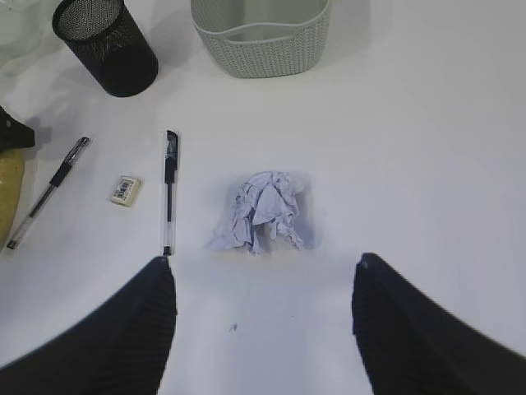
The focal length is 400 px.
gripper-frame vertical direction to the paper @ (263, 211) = Down
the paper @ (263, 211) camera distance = 38.5 centimetres
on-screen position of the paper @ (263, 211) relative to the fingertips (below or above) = Above
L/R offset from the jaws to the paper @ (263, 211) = Right: 0.7 centimetres
